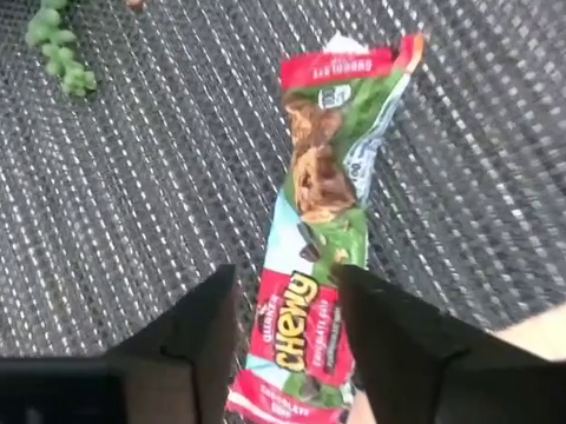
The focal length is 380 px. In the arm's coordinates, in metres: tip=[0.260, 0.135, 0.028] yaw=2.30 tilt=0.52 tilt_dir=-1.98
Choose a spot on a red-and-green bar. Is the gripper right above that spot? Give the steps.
Red-and-green bar: pixel (313, 224)
Where the gripper would land: (294, 276)
Gap right in the picture ≈ 0.005 m
Gap up in the picture ≈ 0.017 m
Picture right, in the arm's axes = (cos(yaw), sin(yaw)) = (cos(2.30), sin(2.30)) = (-0.666, 0.746)
Picture up, in the arm's axes = (-sin(yaw), cos(yaw)) = (-0.746, -0.666)
Move = gap right * picture right + gap up * picture up = 0.005 * (-0.666, 0.746) + 0.017 * (-0.746, -0.666) = (-0.016, -0.008) m
New position = tip + move = (0.260, 0.135) + (-0.016, -0.008) = (0.244, 0.127) m
Length of the move = sqrt((-0.016)^2 + (-0.008)^2) = 0.018 m
Lined up (within 0.02 m)? 0.018 < 0.02, so yes
